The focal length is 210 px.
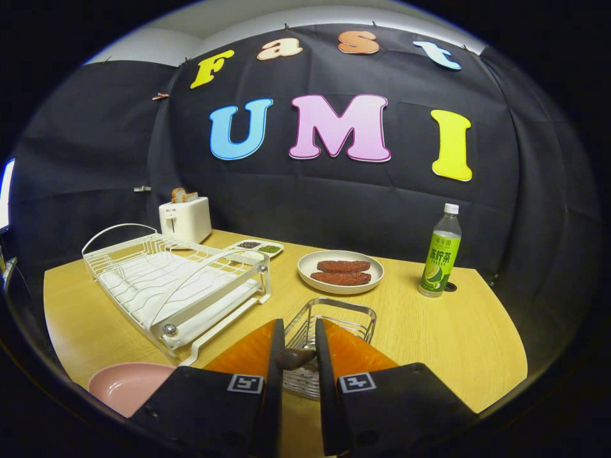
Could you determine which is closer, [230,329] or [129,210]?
[230,329]

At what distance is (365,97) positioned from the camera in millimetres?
555

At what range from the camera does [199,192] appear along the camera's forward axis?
855mm

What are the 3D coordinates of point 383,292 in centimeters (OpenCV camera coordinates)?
(16.1, 14.8, 38.9)

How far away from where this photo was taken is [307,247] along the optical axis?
0.65m

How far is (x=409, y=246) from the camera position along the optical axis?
62.5cm

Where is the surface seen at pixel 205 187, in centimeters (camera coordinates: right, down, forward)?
(-44.0, -21.4, 83.6)

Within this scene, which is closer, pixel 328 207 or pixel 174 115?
pixel 328 207

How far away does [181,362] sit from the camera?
17.9cm

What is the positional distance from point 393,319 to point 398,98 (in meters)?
0.75

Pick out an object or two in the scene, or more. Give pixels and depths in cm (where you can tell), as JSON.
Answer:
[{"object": "white toaster", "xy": [185, 218], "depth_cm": 54.8}, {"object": "green drink bottle", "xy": [440, 253], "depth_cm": 33.1}, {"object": "pink plate", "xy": [126, 385]}, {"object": "white dish rack", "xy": [175, 286]}, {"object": "spoon", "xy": [294, 358]}, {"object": "wire basket", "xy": [357, 315]}]

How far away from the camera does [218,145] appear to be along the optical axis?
0.76 meters

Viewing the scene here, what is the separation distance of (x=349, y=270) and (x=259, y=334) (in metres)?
0.37

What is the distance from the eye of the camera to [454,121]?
488 millimetres

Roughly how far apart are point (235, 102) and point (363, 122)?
546 mm

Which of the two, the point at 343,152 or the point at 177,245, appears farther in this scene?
the point at 343,152

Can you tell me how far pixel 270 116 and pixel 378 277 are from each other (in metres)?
0.71

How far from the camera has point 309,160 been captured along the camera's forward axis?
66.4 cm
